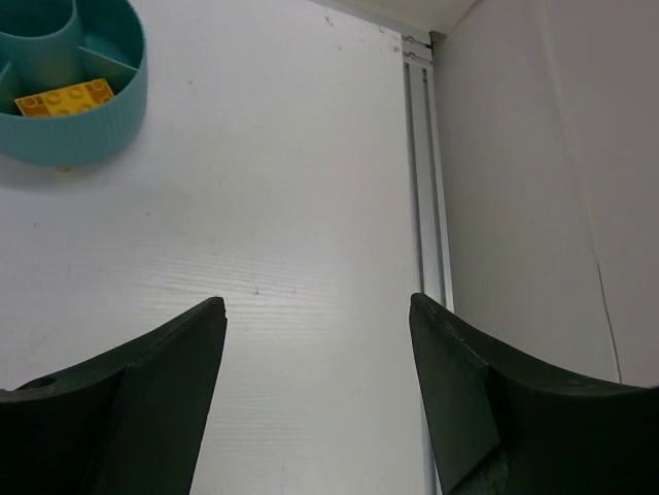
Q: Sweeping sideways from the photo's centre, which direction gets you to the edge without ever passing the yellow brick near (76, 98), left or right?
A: Right
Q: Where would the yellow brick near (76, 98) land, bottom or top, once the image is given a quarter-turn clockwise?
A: Top
